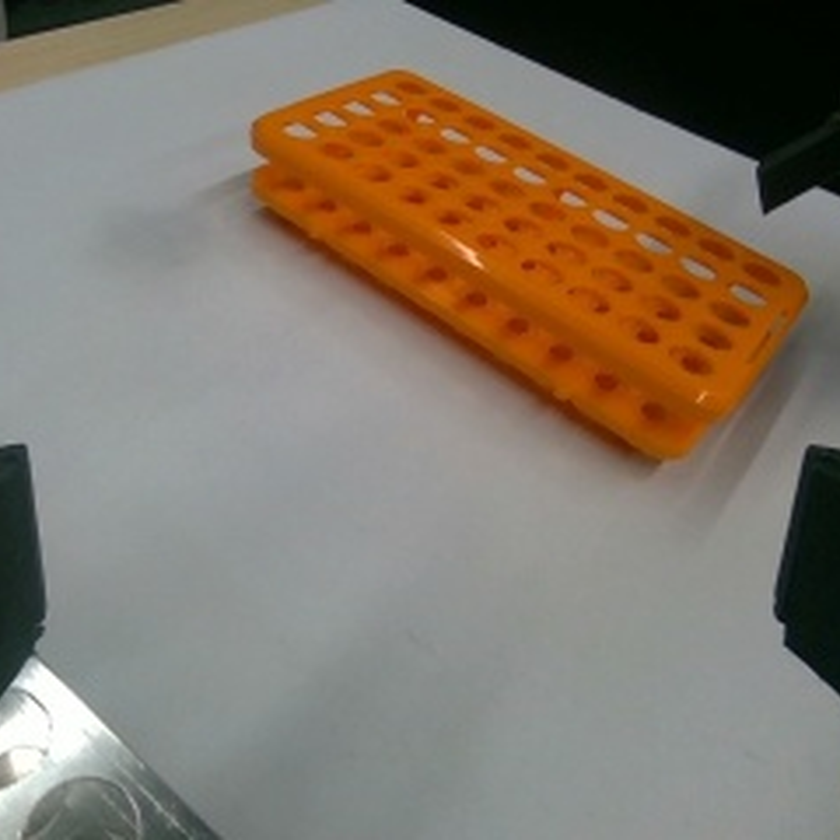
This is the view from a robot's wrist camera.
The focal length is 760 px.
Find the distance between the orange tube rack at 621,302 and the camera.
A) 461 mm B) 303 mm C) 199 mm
B)

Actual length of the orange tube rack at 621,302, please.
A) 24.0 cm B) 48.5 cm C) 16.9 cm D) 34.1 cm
A)

